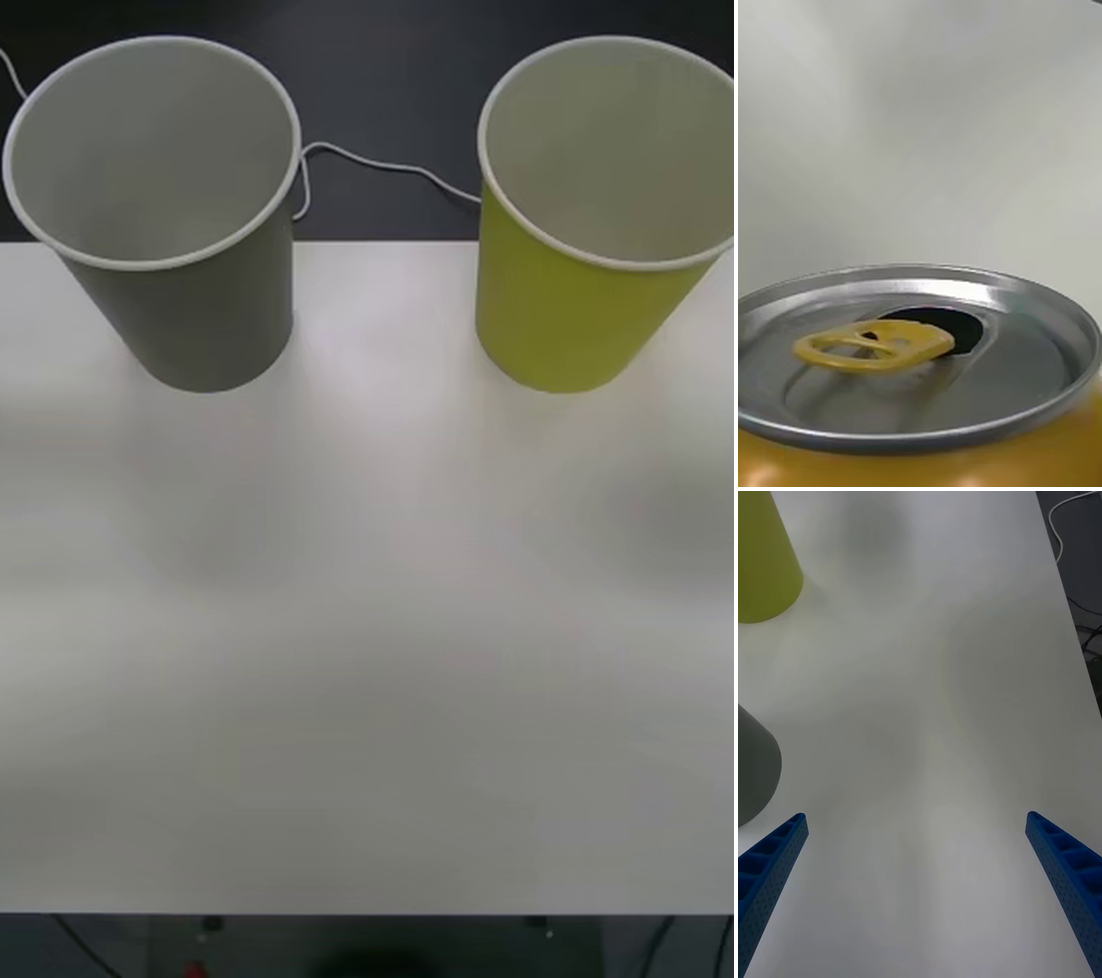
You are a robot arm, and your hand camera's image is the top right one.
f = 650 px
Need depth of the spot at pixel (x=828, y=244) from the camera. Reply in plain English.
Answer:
Somewhere near 49.6 centimeters.
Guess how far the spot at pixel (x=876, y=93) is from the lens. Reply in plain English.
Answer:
Estimated at 56.4 centimeters.
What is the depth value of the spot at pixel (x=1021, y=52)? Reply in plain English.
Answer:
I'd say 54.5 centimeters.
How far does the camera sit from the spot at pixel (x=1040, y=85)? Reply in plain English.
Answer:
Looks like 52.3 centimeters.
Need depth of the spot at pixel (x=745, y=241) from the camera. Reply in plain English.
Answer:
About 52.0 centimeters.
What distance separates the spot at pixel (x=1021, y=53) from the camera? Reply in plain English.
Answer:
Around 54.5 centimeters.
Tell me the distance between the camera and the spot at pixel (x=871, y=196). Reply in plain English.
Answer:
Close to 50.8 centimeters.
